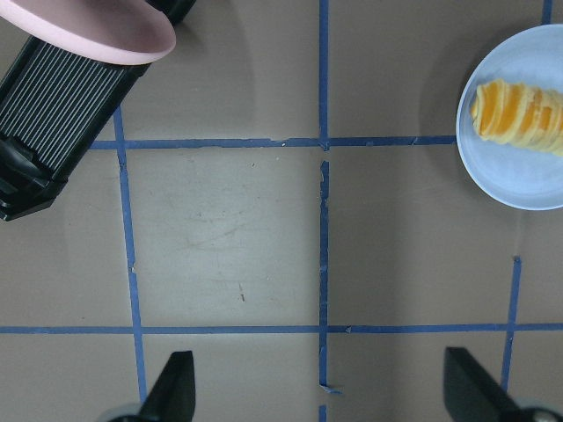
<question>Point to the bread, then give the depth in centimeters. Not visible? Then just say "N/A".</question>
<answer>(523, 114), 45 centimeters</answer>
<question>Pixel (408, 218) — depth? A rough figure will do.</question>
<answer>approx. 50 centimeters</answer>
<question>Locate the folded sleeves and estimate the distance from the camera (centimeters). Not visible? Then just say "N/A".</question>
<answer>N/A</answer>
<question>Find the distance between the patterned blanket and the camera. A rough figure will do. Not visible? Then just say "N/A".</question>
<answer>N/A</answer>
<question>Tell me if pixel (244, 72) is nearer to the camera than 80 centimeters. Write 1 for yes and 0 for no.</question>
<answer>1</answer>
